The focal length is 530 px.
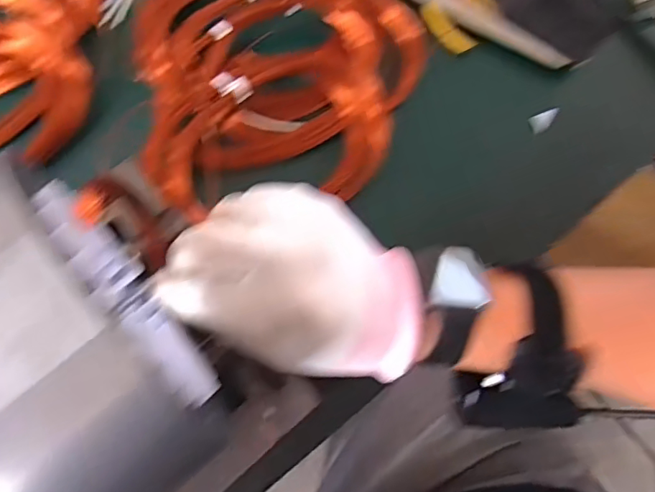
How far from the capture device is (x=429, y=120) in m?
0.458

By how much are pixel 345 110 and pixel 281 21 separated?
0.091 metres

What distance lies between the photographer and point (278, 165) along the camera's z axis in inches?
14.46

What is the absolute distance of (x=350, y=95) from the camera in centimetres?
37.6

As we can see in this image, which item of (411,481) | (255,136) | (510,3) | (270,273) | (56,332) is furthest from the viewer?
(411,481)

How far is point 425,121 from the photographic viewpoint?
45.8 centimetres

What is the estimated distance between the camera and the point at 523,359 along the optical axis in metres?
0.305

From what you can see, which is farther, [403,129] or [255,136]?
[403,129]

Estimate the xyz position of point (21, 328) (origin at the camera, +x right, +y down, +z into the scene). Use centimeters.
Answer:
(-9.2, 2.5, 15.3)

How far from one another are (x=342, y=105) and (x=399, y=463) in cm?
29.8

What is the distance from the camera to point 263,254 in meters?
0.243

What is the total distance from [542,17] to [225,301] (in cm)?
32.7

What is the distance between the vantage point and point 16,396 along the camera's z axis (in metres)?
0.150

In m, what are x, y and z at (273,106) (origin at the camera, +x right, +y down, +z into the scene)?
(-0.040, -0.102, 0.378)

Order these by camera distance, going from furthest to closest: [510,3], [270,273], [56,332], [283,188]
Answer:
1. [510,3]
2. [283,188]
3. [270,273]
4. [56,332]

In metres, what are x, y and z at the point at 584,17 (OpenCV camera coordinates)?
(0.195, -0.176, 0.415)

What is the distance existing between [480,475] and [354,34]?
35.9cm

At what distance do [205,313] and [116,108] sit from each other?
20.4cm

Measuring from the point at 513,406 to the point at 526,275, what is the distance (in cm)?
8.4

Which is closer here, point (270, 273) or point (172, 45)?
point (270, 273)

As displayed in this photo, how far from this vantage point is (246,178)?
360 millimetres

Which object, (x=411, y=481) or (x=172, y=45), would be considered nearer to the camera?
(x=172, y=45)

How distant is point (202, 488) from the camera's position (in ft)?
0.998
